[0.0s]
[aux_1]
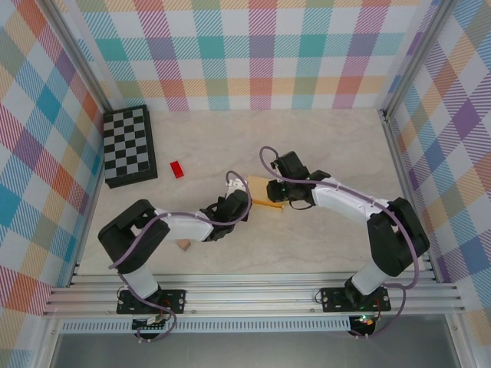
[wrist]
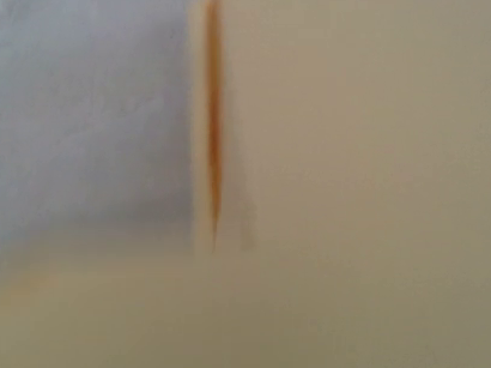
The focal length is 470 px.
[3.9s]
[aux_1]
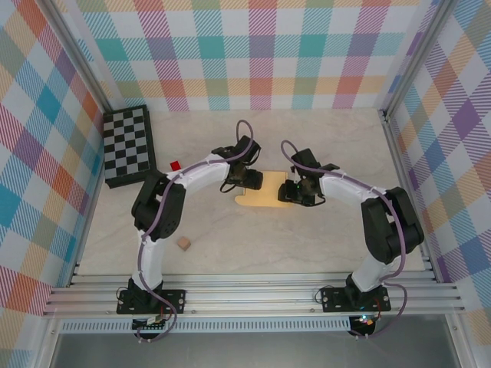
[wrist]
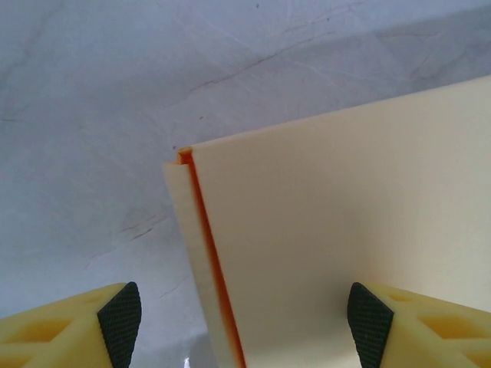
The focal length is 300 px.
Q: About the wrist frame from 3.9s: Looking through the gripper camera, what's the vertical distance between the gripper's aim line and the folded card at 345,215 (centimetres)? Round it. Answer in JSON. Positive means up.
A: {"up_cm": 2}
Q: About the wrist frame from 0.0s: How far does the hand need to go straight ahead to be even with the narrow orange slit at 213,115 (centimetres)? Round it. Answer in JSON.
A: {"estimate_cm": 9}
